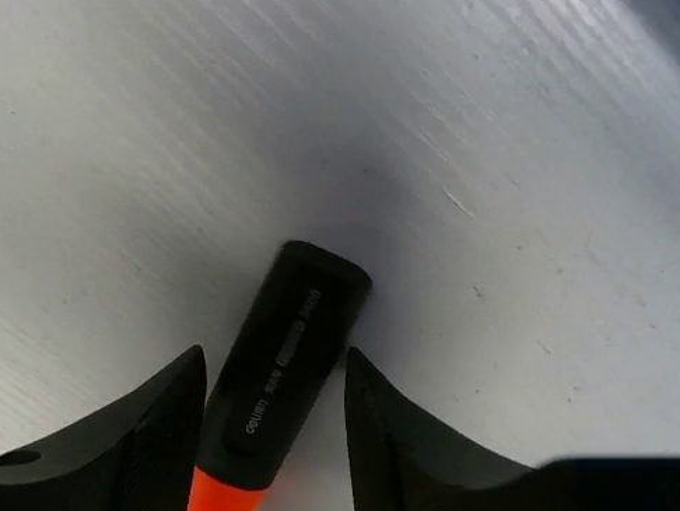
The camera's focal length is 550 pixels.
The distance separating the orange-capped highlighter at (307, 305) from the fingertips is 0.9 inches.
